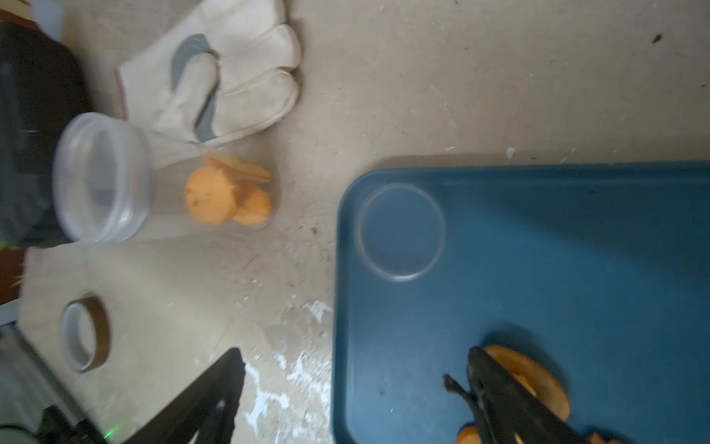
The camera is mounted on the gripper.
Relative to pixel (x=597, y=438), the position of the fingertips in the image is higher.
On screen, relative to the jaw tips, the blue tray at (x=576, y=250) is higher.
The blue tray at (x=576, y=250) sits 148mm from the gripper's fingertips.
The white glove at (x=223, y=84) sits 259mm from the gripper's fingertips.
